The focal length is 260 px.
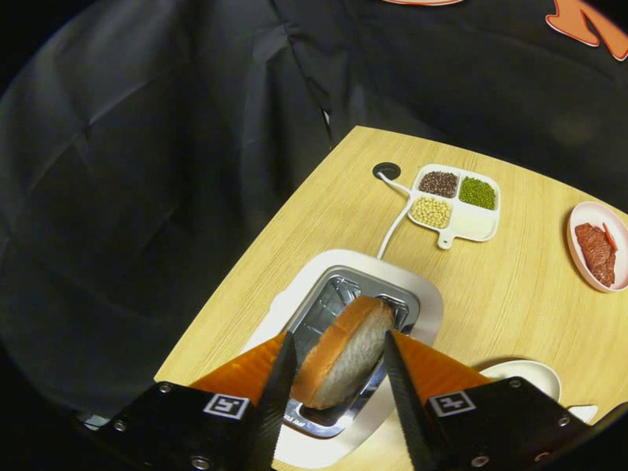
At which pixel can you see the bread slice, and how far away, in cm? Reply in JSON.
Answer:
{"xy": [343, 359], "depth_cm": 12.3}

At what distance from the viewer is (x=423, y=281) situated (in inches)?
7.10

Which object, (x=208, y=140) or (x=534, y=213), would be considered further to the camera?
(x=208, y=140)

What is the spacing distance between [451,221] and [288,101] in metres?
0.699

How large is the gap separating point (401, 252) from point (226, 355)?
1.110 ft

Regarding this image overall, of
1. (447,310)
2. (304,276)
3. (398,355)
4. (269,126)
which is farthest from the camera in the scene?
(269,126)

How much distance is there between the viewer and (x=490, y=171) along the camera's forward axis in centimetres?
42.0

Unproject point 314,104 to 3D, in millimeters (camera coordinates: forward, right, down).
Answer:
(789, -11, -518)

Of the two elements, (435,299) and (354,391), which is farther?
(435,299)

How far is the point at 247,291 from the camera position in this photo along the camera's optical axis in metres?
0.419

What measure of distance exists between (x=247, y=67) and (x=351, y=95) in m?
0.368

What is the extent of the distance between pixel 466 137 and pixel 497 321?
1.846ft

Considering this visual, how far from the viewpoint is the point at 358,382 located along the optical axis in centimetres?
13.9

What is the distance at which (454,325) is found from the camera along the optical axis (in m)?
0.289

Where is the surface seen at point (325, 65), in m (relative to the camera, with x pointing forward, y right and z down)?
(0.665, 0.018, -0.633)

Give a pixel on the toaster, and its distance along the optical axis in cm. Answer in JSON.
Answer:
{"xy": [320, 318], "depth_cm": 19.2}

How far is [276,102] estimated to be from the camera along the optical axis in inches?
29.10

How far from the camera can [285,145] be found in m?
0.868

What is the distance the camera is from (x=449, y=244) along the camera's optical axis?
343 millimetres
